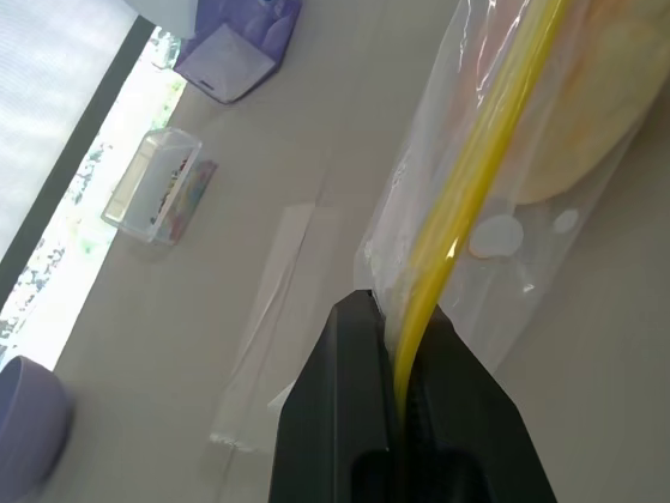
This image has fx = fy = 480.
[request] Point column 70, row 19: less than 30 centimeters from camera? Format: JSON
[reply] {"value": false}
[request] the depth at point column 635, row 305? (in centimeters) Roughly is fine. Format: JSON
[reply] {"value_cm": 13}
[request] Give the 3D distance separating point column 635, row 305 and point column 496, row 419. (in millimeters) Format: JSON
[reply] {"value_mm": 95}
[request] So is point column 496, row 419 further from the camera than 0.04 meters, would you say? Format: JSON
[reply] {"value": true}
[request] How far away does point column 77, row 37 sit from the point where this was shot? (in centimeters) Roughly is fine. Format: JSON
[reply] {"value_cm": 74}
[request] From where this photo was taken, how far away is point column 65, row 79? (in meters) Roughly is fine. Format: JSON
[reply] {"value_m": 0.74}
